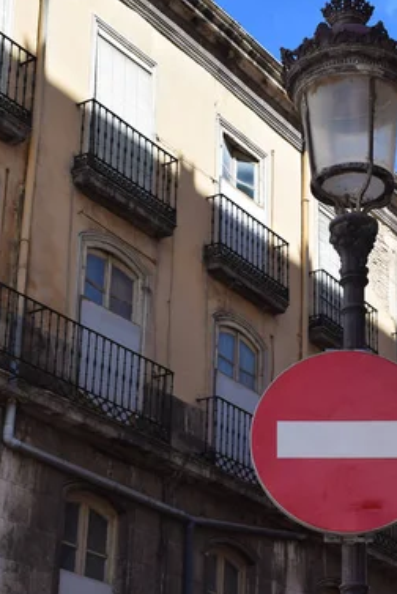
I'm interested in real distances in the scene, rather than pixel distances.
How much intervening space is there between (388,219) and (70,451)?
11.2 m

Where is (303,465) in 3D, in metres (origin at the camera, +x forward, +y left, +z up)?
(5.40, -0.39, -0.63)

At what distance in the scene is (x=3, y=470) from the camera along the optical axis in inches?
645

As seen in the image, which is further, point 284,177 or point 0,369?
point 284,177

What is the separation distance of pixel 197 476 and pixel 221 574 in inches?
68.2

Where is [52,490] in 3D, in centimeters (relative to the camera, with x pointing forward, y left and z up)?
(1708, 172, -229)

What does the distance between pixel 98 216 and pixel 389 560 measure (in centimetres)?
788

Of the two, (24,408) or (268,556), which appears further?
(268,556)

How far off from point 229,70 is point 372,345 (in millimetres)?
5367

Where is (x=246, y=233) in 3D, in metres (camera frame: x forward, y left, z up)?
(21.86, -0.73, 0.95)

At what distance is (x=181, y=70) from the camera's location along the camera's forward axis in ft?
71.1

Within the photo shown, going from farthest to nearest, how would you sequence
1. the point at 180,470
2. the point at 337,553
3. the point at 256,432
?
the point at 337,553
the point at 180,470
the point at 256,432

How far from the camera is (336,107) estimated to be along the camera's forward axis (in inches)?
256

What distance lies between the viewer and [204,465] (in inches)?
760

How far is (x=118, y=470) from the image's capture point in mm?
18182

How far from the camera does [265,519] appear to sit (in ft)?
67.7

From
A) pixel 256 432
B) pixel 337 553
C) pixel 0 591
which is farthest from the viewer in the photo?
pixel 337 553

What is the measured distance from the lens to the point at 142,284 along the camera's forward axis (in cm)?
1973

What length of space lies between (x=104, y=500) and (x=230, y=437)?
277 cm

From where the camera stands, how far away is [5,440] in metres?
16.4

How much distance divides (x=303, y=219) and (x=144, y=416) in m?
6.48

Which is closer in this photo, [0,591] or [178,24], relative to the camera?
[0,591]

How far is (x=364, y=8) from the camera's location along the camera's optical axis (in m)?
7.23
